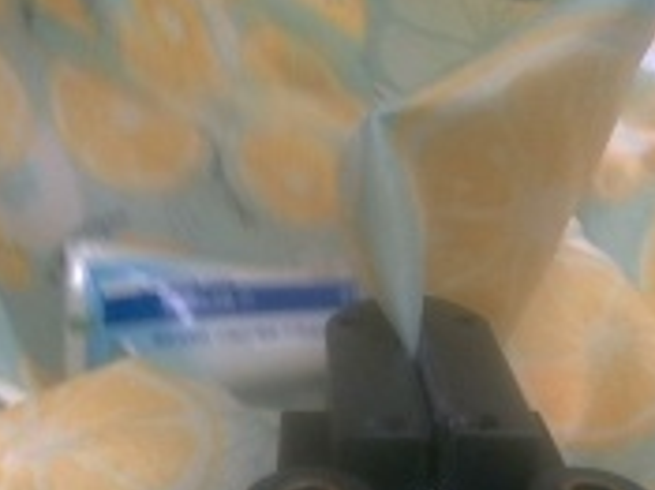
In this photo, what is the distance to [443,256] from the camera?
0.416 ft

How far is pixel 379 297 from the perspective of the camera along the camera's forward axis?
112 mm

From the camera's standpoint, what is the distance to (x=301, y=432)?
88 millimetres

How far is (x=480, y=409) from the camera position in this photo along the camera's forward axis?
0.267ft

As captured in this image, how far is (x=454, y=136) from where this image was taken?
11.9cm

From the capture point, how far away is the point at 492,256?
134mm

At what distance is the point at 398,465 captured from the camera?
0.078 metres

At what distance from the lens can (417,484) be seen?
0.257ft
